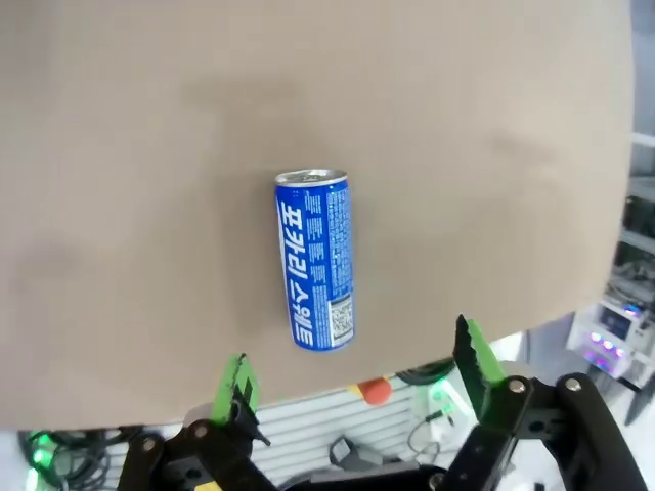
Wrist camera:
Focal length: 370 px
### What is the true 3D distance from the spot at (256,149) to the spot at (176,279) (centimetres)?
11.6 centimeters.

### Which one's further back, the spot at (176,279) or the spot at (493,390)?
The spot at (176,279).

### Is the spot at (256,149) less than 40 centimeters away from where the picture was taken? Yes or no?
Yes.

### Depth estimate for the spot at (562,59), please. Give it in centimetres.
32.3 centimeters.

